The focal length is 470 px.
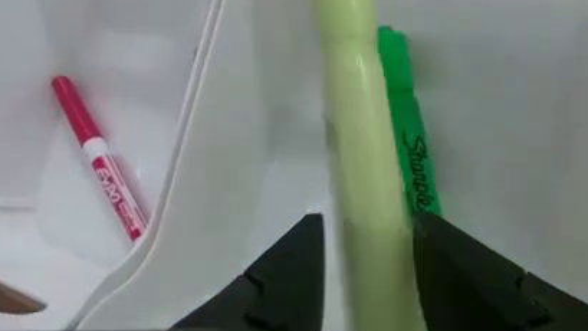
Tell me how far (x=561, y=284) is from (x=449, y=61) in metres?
0.092

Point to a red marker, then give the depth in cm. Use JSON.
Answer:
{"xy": [109, 173], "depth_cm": 23.9}

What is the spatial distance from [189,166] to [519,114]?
0.123 m

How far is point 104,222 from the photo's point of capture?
24.6 centimetres

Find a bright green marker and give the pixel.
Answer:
(404, 144)

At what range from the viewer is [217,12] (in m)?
0.169

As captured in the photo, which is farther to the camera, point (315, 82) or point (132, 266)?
point (315, 82)

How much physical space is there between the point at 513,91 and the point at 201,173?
4.79 inches

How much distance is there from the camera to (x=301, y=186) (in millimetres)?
203

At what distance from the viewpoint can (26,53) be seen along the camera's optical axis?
0.250 m

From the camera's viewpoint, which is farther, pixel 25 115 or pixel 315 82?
pixel 25 115

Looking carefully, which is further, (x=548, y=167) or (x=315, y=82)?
(x=315, y=82)

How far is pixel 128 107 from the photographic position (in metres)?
0.251

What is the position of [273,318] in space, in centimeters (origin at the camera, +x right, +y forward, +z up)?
(-0.3, 6.2, -2.0)

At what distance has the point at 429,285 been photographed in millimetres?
91

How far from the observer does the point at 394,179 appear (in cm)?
10.5

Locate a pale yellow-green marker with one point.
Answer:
(355, 138)

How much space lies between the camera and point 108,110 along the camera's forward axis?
0.257 m

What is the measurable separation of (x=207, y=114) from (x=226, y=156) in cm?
2.2

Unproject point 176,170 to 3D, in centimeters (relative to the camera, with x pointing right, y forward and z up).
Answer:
(-4.0, 16.5, -0.2)
